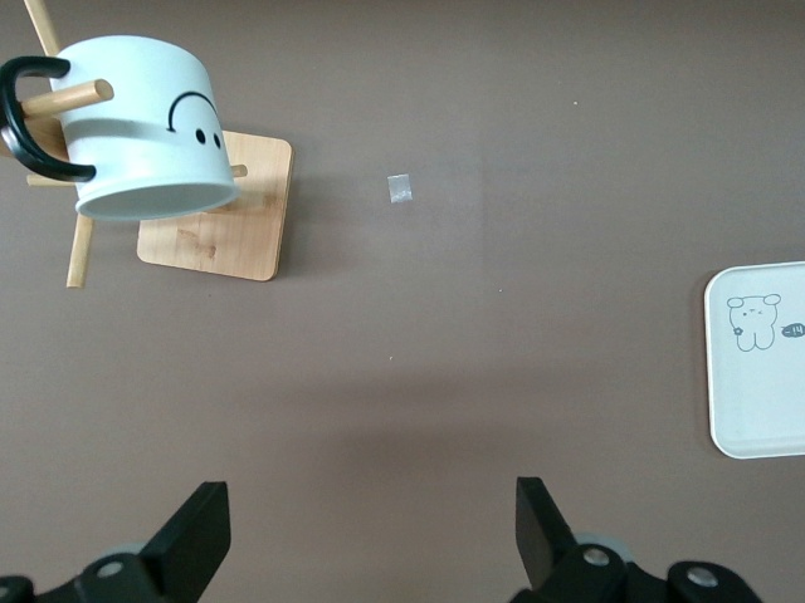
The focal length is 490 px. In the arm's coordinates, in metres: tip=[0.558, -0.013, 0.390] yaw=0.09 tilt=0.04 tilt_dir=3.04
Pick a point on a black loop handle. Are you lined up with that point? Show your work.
Black loop handle: pixel (20, 143)
Going straight down, the gripper lands at: (411, 333)
Error right in the picture ≈ -0.171 m
Error up in the picture ≈ 0.136 m
Picture right, in the arm's axes = (cos(yaw), sin(yaw)) = (cos(0.09), sin(0.09)) = (0.996, 0.090)
Picture up, in the arm's axes = (-sin(yaw), cos(yaw)) = (-0.090, 0.996)
Move = error right * picture right + error up * picture up = -0.171 * (0.996, 0.090) + 0.136 * (-0.090, 0.996) = (-0.183, 0.120) m
New position = tip + move = (0.558, -0.013) + (-0.183, 0.120) = (0.375, 0.107) m
Length of the move = sqrt((-0.183)^2 + 0.120^2) = 0.219 m
Lined up (within 0.02 m)? 0.219 >= 0.02, so no
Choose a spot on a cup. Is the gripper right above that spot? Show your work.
Cup: pixel (146, 151)
Going straight down, the gripper lands at: (411, 333)
Error right in the picture ≈ -0.132 m
Error up in the picture ≈ 0.140 m
Picture right, in the arm's axes = (cos(yaw), sin(yaw)) = (cos(0.09), sin(0.09)) = (0.996, 0.090)
Picture up, in the arm's axes = (-sin(yaw), cos(yaw)) = (-0.090, 0.996)
Move = error right * picture right + error up * picture up = -0.132 * (0.996, 0.090) + 0.140 * (-0.090, 0.996) = (-0.144, 0.128) m
New position = tip + move = (0.558, -0.013) + (-0.144, 0.128) = (0.414, 0.115) m
Length of the move = sqrt((-0.144)^2 + 0.128^2) = 0.193 m
Lined up (within 0.02 m)? 0.193 >= 0.02, so no
